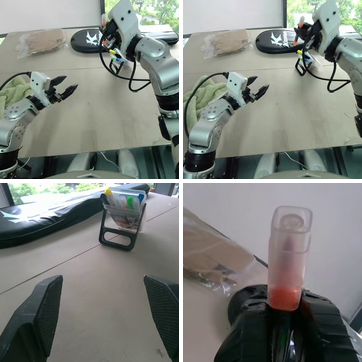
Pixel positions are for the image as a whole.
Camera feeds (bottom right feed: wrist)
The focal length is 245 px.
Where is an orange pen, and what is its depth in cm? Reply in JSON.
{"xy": [288, 254], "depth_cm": 7.5}
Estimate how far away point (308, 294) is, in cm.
8.8
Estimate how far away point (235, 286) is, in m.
0.527
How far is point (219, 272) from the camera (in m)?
0.495
